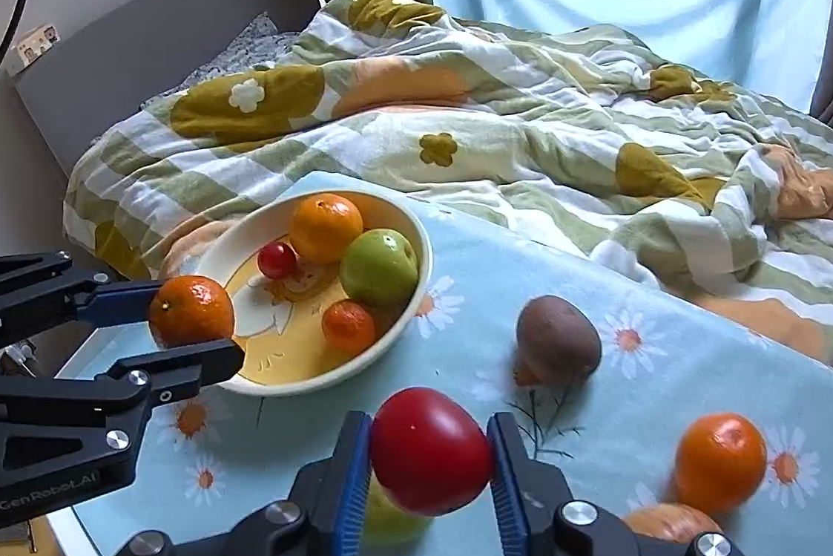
Query: Is it accurate to tell a viewer of this photo that the red fruit seen at [430, 454] sits on the right side of the orange seen at [719, 474]?
Result: No
Query: Measuring each object's horizontal distance from the right edge of the image, which is closer, the orange seen at [719, 474] or the red fruit seen at [430, 454]?
Result: The orange
Query: Would an on-camera flash light the orange seen at [719, 474] more strongly than the red fruit seen at [430, 454]?
Result: No
